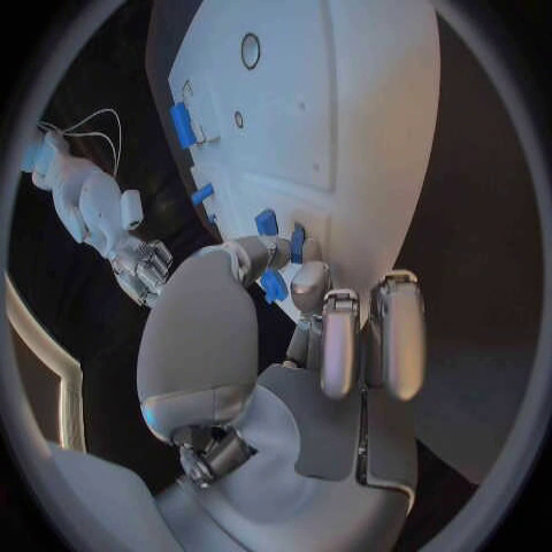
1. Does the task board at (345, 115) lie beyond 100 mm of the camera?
No
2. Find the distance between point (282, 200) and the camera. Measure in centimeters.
Around 12.7 cm
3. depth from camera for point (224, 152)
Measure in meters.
Around 0.156 m
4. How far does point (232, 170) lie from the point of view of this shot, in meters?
Around 0.165 m
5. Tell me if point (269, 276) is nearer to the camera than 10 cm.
No
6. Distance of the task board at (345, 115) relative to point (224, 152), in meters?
Around 0.147 m
